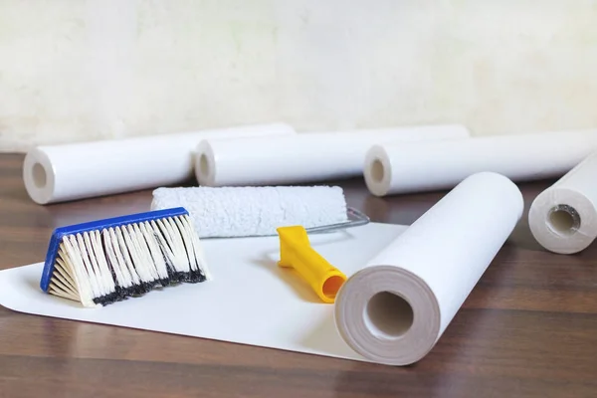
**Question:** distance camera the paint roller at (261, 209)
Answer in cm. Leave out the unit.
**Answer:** 148

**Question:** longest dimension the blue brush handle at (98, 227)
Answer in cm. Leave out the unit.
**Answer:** 16

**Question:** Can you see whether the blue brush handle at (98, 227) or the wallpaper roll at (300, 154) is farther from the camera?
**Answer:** wallpaper roll

